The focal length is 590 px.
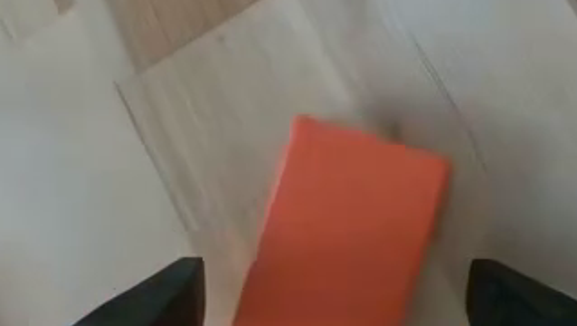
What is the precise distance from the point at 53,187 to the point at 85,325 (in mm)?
63

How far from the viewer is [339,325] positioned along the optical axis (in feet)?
0.333

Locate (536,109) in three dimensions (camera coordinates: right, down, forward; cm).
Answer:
(4.6, -1.0, 10.8)

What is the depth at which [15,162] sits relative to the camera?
134 mm

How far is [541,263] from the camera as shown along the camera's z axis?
106 millimetres

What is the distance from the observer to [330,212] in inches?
4.02

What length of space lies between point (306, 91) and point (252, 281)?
0.039m

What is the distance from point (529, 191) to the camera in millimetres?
107

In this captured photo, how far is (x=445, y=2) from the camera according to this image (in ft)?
0.369

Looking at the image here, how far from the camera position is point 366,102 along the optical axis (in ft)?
0.378

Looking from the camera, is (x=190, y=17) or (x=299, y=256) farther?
(x=190, y=17)

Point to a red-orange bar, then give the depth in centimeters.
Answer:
(331,299), 10.2 centimeters

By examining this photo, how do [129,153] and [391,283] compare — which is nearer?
[391,283]

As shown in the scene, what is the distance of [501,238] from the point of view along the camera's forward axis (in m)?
0.108

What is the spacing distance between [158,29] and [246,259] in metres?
0.052

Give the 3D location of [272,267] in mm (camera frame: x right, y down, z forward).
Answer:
(-3, 19, 104)

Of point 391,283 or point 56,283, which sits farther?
point 56,283

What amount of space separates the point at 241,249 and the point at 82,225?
37 millimetres
